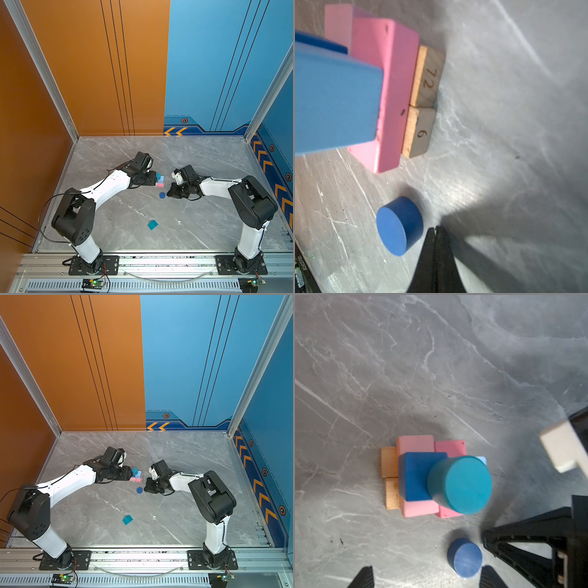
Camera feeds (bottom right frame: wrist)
### To get the block tower near 414,443 straight ahead of the gripper, up or down in its camera view?
A) up B) down
A

### Am I supposed to move up or down in my camera frame to point at the teal cylinder near 460,485?
A) down B) up
B

### What's the spacing between the jaw tips and the dark-blue cylinder near 465,558?
A) 0.106 m B) 0.063 m
A

### hmm, the teal cylinder near 460,485... left of my hand or right?
A) left B) right
B

### Find the distance between the block tower near 414,443 and the camera.
A) 0.079 m B) 0.164 m
B

### What's the depth of the teal cylinder near 460,485 in this frame?
A) 0.108 m B) 0.051 m
A

